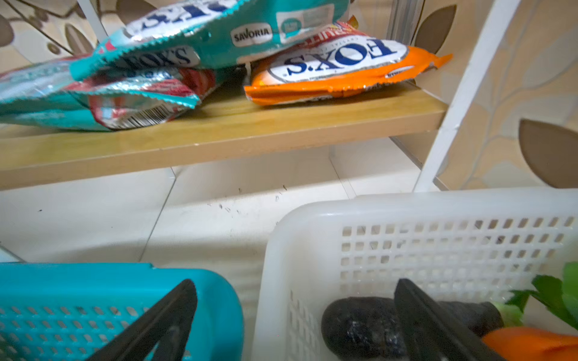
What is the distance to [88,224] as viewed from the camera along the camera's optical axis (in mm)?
284

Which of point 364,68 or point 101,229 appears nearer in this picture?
point 364,68

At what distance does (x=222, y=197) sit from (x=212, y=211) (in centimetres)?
2.8

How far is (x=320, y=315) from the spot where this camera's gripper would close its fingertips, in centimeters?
8.9

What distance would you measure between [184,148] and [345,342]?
15.6 centimetres

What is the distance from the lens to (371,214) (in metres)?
0.142

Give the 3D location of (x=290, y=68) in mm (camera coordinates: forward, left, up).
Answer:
(130, 4, 64)

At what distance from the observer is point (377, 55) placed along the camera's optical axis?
0.134 metres

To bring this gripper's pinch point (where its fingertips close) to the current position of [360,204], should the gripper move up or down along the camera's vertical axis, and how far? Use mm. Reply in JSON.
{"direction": "up", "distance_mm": 31}

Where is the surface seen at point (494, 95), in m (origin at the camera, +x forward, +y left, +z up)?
(0.281, -0.275, 0.105)

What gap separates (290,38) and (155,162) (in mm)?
96

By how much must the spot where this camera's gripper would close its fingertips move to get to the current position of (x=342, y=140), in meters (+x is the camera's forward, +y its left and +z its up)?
(0.022, -0.028, 0.069)

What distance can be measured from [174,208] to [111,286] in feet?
0.664

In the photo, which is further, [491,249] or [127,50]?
[491,249]

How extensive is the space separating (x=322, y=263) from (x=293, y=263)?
0.035 m

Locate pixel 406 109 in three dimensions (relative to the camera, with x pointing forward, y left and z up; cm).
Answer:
(12.1, -6.6, 3.7)

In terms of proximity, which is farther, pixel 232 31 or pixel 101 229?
pixel 101 229

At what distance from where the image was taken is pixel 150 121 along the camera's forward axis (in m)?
0.123

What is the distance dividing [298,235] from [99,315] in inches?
5.03

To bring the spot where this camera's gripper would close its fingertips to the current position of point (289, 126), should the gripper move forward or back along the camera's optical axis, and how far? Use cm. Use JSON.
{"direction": "forward", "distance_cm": 2.0}

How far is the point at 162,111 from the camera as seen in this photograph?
12.5 cm

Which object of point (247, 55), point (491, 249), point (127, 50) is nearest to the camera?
point (127, 50)

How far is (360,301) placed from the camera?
0.155m

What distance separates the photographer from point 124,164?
10.5cm

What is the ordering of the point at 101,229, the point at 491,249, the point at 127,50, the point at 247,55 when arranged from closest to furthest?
the point at 127,50 → the point at 247,55 → the point at 491,249 → the point at 101,229

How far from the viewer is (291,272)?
0.125m

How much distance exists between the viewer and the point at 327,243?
149mm
